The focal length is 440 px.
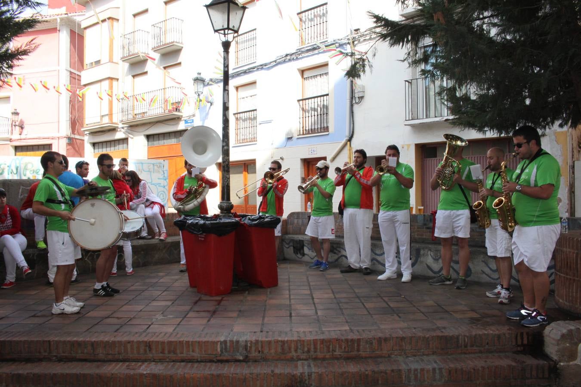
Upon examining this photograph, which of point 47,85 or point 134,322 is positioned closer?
point 134,322

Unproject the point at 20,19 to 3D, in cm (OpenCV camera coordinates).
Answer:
(-421, -272, 691)

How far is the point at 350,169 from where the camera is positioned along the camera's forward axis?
6793mm

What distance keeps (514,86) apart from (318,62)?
11.6 meters

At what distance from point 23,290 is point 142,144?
56.2ft

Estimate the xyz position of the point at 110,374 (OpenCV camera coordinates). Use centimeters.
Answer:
(-152, 153, 374)

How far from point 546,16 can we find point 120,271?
274 inches

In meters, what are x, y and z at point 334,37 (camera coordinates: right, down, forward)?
(1.48, -5.23, 14.88)

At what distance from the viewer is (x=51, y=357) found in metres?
4.01

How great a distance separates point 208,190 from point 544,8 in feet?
16.6

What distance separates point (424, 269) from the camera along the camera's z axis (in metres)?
6.68

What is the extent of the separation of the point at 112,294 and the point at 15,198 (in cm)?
299

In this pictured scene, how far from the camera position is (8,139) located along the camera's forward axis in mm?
26031

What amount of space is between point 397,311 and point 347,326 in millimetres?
759

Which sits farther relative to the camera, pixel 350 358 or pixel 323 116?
pixel 323 116

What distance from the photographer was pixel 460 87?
16.1 ft

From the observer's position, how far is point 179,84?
20.5 metres

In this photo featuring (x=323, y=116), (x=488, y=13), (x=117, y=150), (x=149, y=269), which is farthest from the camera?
(x=117, y=150)

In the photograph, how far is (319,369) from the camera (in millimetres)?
3719

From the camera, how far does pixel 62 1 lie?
26.5m

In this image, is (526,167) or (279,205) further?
(279,205)

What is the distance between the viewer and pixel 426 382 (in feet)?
12.1

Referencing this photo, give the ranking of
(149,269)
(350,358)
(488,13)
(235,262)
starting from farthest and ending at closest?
(149,269) → (235,262) → (488,13) → (350,358)
